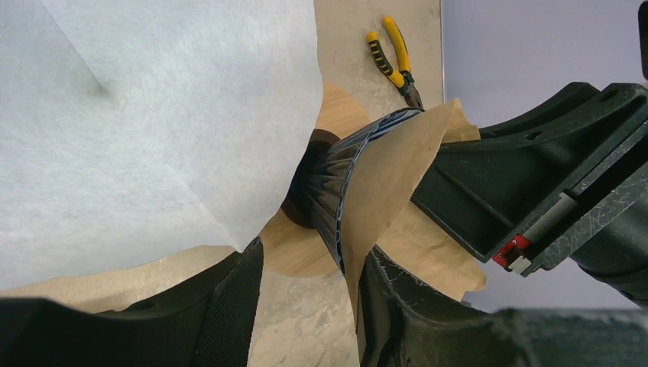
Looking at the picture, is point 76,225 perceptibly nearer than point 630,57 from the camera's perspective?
Yes

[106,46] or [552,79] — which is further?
[552,79]

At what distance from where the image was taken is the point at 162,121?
0.393 ft

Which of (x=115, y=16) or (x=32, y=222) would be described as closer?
(x=32, y=222)

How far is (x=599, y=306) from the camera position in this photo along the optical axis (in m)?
0.454

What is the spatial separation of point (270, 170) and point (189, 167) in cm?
3.2

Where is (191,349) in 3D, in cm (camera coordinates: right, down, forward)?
(-2.6, 3.0, 6.0)

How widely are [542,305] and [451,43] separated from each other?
1.473 ft

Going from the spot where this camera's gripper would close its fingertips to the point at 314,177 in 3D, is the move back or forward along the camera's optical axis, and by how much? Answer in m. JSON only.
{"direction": "forward", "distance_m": 0.021}

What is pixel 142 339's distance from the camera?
0.044 m

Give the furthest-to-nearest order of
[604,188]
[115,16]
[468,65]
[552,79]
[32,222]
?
[468,65], [552,79], [604,188], [115,16], [32,222]

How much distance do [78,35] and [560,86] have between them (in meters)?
0.545

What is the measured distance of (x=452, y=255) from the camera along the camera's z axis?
0.571 ft

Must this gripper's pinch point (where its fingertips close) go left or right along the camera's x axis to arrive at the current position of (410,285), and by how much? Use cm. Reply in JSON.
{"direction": "right", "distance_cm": 3.0}

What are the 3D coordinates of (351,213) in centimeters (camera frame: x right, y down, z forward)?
(0.9, 1.1, 13.1)

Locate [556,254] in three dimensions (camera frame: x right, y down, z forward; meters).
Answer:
(0.105, 0.032, 0.150)

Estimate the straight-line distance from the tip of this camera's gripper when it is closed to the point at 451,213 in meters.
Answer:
0.068

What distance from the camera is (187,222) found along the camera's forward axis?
0.296 feet

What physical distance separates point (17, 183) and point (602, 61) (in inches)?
22.46

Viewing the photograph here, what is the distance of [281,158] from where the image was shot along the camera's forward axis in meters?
0.095

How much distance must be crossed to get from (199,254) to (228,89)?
9.02 inches

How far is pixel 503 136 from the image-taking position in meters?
0.155

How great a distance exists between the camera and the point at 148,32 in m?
0.111

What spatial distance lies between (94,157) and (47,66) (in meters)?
0.038

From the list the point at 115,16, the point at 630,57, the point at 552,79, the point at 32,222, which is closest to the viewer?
the point at 32,222

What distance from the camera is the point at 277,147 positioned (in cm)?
9.6

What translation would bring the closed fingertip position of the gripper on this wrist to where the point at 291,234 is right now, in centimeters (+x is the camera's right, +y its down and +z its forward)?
(-1.3, 0.3, 3.6)
